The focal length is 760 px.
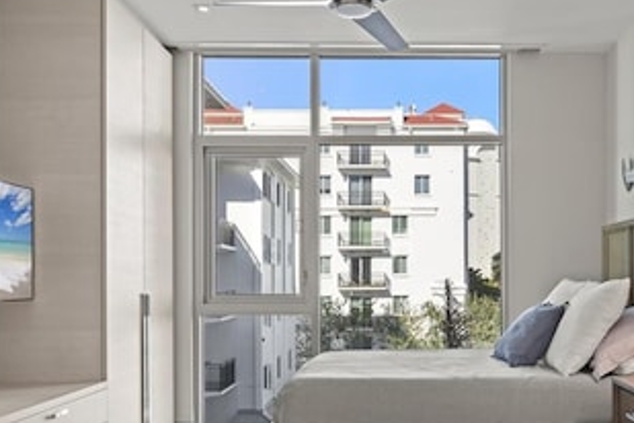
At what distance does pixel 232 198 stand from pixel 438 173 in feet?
4.98

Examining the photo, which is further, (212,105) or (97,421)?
(212,105)

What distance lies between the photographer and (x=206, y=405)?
18.5ft

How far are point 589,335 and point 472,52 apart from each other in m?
2.72

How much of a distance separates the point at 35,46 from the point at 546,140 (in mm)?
3312

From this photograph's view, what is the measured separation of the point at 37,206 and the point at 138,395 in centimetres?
127

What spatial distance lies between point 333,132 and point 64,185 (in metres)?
2.02

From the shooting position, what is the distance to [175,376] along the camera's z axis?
5518mm

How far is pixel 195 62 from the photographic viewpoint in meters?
5.77

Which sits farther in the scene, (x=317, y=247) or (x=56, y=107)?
(x=317, y=247)

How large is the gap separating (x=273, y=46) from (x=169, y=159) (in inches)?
42.5

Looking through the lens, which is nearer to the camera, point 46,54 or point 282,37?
point 46,54

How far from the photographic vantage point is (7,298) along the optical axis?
3868 mm

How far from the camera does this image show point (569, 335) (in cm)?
352

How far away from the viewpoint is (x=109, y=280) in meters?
4.39

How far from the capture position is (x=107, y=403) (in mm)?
4252

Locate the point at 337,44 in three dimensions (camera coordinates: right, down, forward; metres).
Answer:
(0.16, -1.14, 5.40)

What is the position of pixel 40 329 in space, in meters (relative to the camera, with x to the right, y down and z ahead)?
(-1.45, 0.64, 4.28)

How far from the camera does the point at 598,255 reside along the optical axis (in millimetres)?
5274

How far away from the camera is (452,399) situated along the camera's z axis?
3.34 metres

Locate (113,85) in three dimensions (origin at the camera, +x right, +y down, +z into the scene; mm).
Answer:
(-1104, -688, 4559)

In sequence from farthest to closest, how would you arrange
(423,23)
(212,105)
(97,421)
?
(212,105)
(423,23)
(97,421)

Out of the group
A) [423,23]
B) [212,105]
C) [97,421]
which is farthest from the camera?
[212,105]
